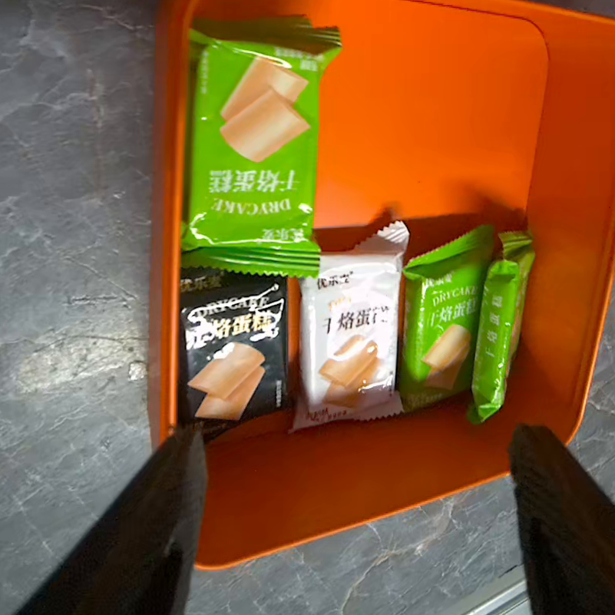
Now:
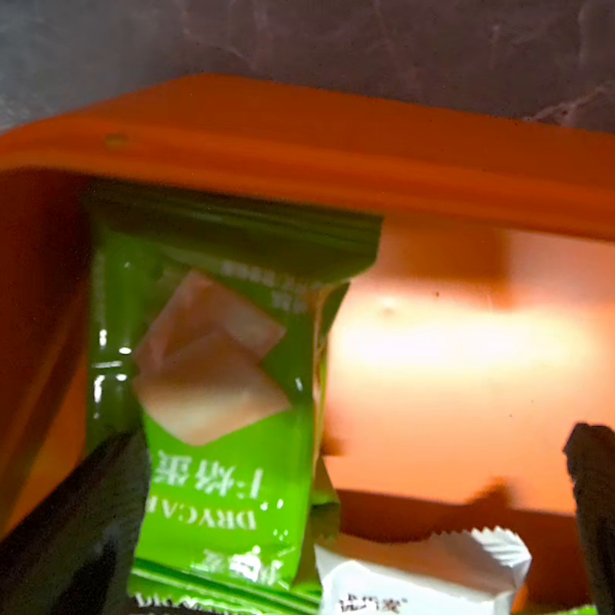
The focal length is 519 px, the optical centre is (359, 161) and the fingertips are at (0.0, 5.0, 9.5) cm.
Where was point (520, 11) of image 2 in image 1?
out of view
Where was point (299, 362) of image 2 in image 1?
[313, 103]
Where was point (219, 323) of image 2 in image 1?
[271, 85]
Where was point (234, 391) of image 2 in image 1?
[278, 125]
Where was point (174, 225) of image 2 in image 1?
[247, 33]
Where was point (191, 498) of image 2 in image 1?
[255, 197]
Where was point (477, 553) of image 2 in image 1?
[382, 243]
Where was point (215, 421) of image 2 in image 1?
[268, 144]
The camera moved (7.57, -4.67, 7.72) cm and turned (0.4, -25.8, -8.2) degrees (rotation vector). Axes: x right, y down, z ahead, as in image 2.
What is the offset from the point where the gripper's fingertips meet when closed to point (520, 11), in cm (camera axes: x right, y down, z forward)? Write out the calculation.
Match in image 1: out of view, so can't triangulate
Depth ≈ 10.7 cm
Right of the camera ≈ 3.3 cm
Down from the camera ≈ -2.9 cm
Offset = (right, down, depth) − fingertips = (3.3, -2.9, 10.7) − (0.0, 5.0, 9.5) = (3.3, -7.9, 1.2) cm
If I closed now, would that point be between the fingertips? no
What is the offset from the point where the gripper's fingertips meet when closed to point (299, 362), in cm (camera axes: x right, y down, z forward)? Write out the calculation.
Match in image 1: (313, 103)
Lens distortion: small
Corrected for the turn = (313, 103) rotated by (-0.4, 25.8, 8.2) degrees = (564, 114)
Shift in x = 564 − 299 = 265 px
Pixels from centre = 564 − 359 = 205 px
Depth = (focal length × move right − pixels from centre × move ahead) / shift = (519 × 7.57 − 205 × 7.72) / 265 = (3928.83 − 1582.6) / 265 = 2346.23 / 265 = 8.9 cm
Right of the camera ≈ -1.0 cm
Down from the camera ≈ 3.2 cm
Offset = (right, down, depth) − fingertips = (-1.0, 3.2, 8.9) − (0.0, 5.0, 9.5) = (-1.0, -1.8, -0.6) cm
If I closed now, would that point be between the fingertips? no
